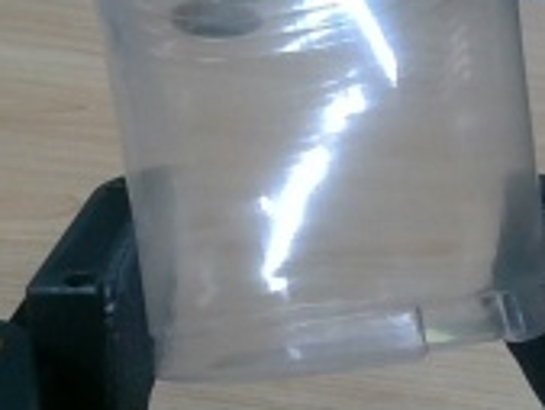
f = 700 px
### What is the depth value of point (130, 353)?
approximately 7.5 centimetres

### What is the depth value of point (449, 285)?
approximately 7.7 centimetres

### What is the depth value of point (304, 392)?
approximately 19.7 centimetres

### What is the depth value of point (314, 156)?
approximately 7.5 centimetres

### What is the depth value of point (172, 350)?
approximately 8.0 centimetres

